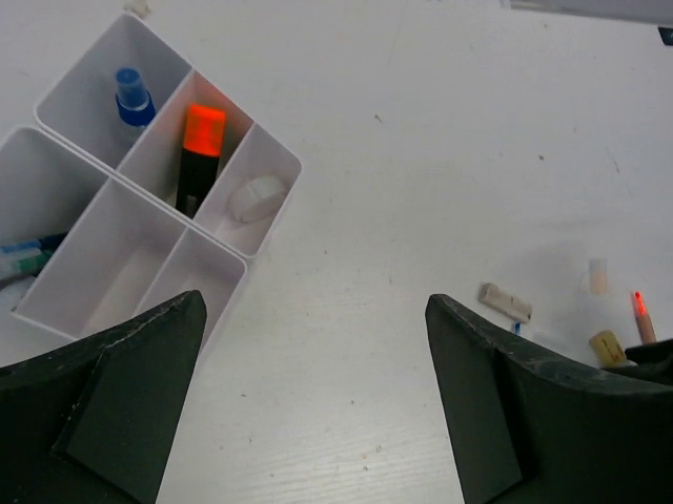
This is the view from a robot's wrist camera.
1. The spot at (282, 328) is how far from the spot at (143, 119)?
(a) 34.7cm
(b) 19.8cm
b
2. When you look at this photo, can you tell me which of the two, the spot at (282, 328) or the spot at (610, 328), is positioned farther away from the camera that took it?
(a) the spot at (282, 328)
(b) the spot at (610, 328)
b
3. What's the depth to the spot at (143, 119)?
(a) 27.8cm
(b) 105.6cm
(c) 54.2cm
a
4. the depth at the spot at (313, 319)?
(a) 56.4cm
(b) 37.4cm
b
5. The spot at (205, 434) is how far from the spot at (385, 179)?
(a) 62.3cm
(b) 29.0cm
(c) 13.5cm
(d) 6.3cm
b
6. I want to know how far the spot at (205, 434) is from the camera.
(a) 48.8cm
(b) 33.0cm
b
7. What's the range from the camera to the spot at (385, 179)?
(a) 90.7cm
(b) 20.2cm
(c) 9.5cm
(d) 42.8cm
d
